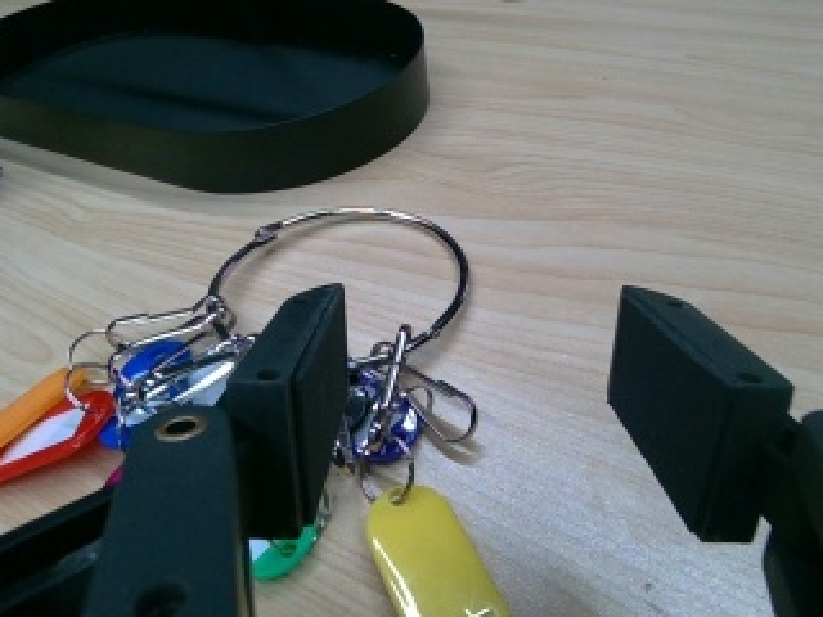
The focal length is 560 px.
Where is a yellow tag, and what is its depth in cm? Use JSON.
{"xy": [435, 577], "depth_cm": 12.1}
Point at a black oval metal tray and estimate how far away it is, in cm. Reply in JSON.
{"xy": [219, 96], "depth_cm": 31.2}
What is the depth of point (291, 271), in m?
0.205
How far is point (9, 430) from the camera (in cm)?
15.4
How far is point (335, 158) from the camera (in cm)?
24.1
